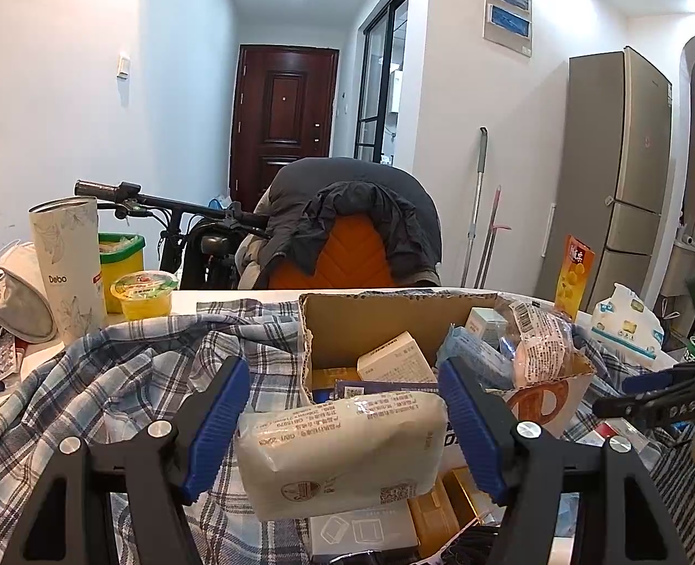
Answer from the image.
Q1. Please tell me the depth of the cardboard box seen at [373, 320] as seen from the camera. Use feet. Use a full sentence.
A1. Relative to the camera, the cardboard box seen at [373, 320] sits at a depth of 1.0 ft.

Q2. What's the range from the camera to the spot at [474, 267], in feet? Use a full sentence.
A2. The estimated depth of the spot at [474, 267] from the camera is 5.5 ft.

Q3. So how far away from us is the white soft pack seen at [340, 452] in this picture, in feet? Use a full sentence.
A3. The white soft pack seen at [340, 452] has a depth from the camera of 0.3 ft.

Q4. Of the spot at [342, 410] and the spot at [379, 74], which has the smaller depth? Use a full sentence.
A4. Out of the spot at [342, 410] and the spot at [379, 74], closest to the camera is the spot at [342, 410].

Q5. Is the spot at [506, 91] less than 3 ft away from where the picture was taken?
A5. No.

